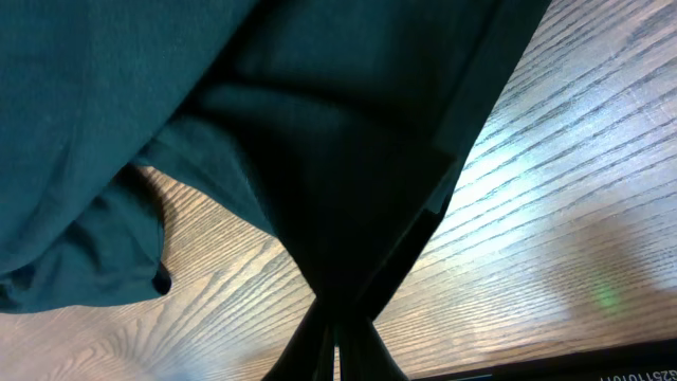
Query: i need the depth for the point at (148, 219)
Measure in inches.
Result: 9.6 in
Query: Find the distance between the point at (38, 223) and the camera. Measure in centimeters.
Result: 22.6 cm
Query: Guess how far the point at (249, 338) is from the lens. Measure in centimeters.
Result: 35.4 cm
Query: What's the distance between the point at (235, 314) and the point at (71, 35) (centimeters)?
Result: 25.6 cm
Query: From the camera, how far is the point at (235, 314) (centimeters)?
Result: 33.0 cm
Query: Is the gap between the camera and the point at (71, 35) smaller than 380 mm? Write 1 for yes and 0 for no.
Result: 1
